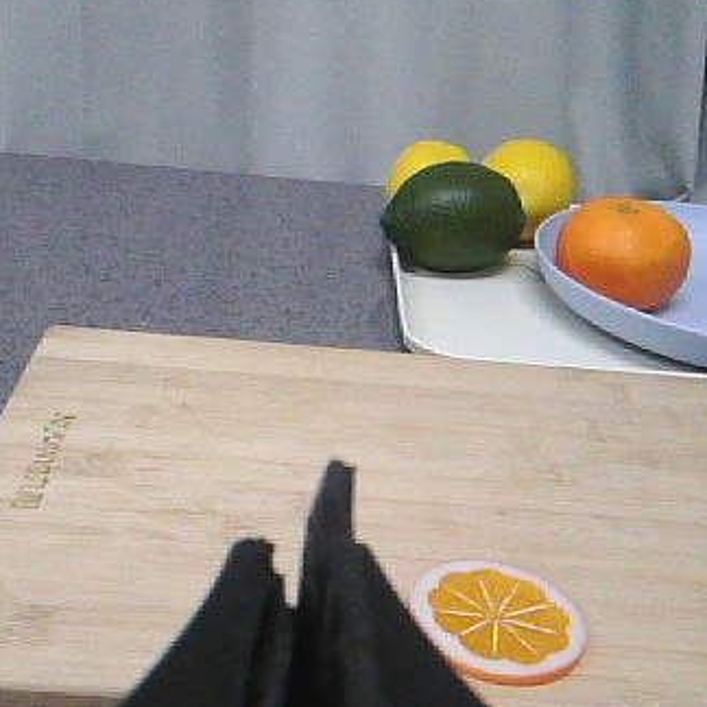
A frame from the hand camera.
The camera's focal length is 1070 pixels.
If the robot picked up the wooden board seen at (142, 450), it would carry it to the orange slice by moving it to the right in the frame.
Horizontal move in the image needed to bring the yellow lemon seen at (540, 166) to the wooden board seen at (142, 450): left.
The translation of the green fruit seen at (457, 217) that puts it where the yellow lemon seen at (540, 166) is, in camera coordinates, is 6.4cm right, 4.3cm up and 6.7cm forward.
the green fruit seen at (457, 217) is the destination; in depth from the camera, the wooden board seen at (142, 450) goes farther
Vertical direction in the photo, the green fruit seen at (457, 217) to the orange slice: down.
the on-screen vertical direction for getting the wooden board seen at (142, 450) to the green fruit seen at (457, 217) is up
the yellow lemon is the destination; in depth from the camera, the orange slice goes farther
